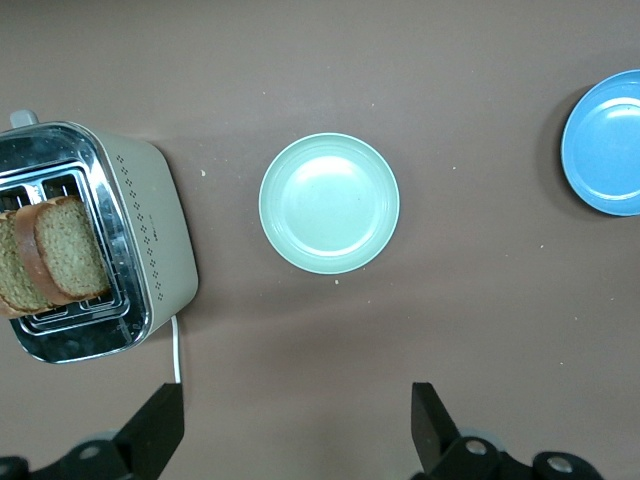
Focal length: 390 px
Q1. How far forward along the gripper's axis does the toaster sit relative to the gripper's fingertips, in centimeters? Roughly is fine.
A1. 25 centimeters ahead.

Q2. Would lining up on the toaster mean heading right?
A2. no

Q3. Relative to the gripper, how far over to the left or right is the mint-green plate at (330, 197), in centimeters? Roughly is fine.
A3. Best guess: 2 centimeters right.

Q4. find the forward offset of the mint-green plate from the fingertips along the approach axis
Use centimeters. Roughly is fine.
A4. Roughly 41 centimeters ahead of the tips.

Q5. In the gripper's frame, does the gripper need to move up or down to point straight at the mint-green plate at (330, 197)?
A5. The gripper should go up.

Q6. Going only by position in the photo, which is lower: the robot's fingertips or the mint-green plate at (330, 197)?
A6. The robot's fingertips are lower in the photo.

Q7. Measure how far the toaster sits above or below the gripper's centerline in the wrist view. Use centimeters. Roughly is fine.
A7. Looks like 11 centimeters up.

